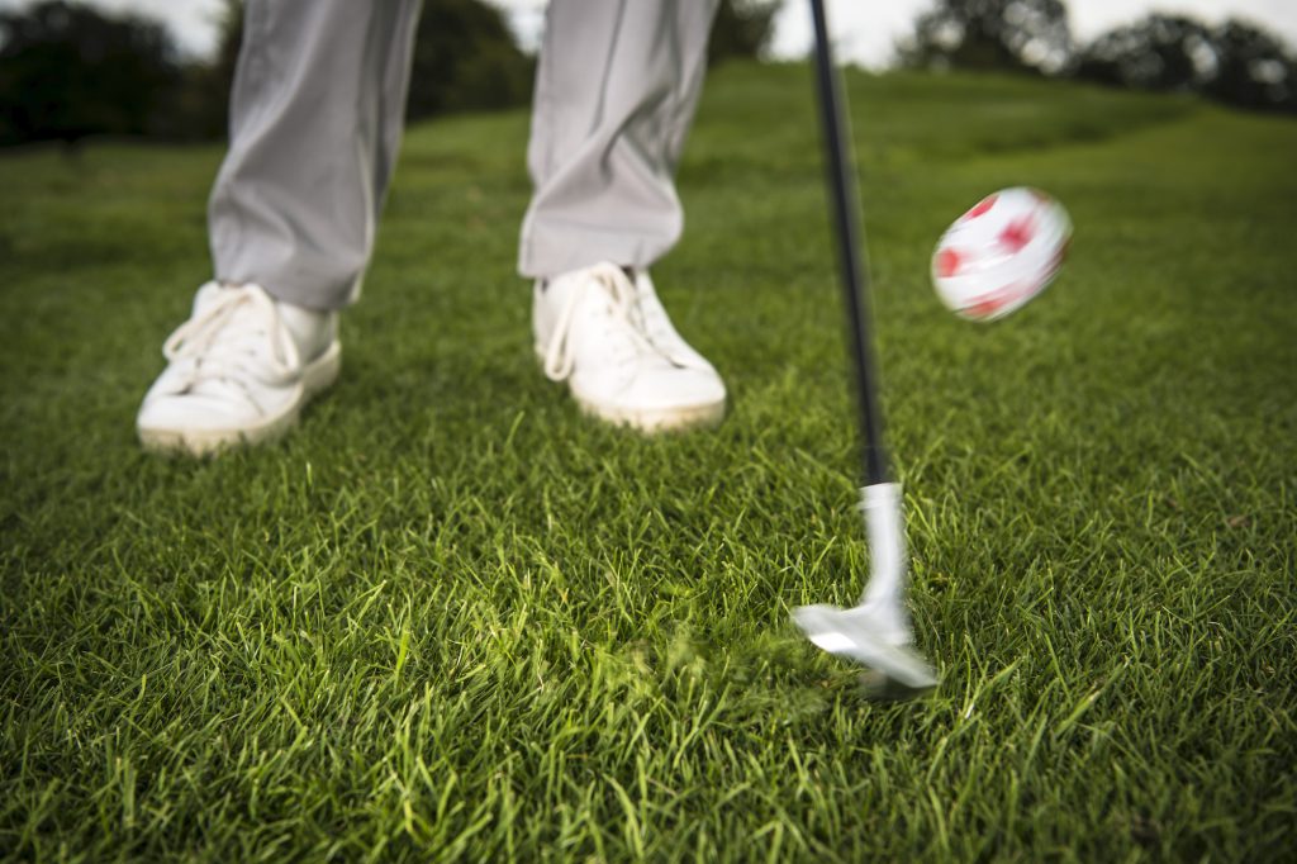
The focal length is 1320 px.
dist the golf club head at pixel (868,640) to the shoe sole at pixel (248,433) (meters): 0.628
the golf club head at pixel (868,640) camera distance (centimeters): 72.6
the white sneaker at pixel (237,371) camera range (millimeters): 1162
